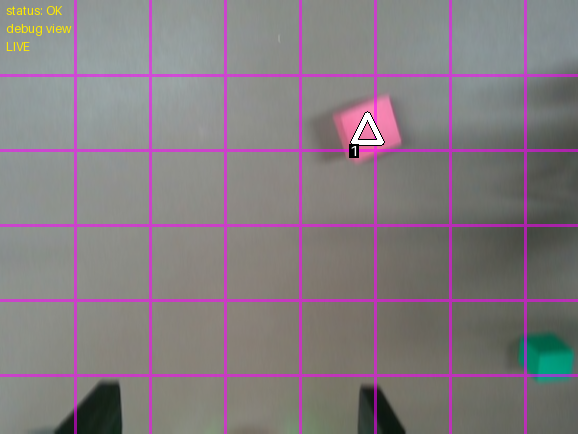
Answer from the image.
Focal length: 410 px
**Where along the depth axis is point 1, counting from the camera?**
18.8 in from the camera.

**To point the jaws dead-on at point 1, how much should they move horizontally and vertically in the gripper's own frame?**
I'd say 5.1 in to the right and 7.3 in up.

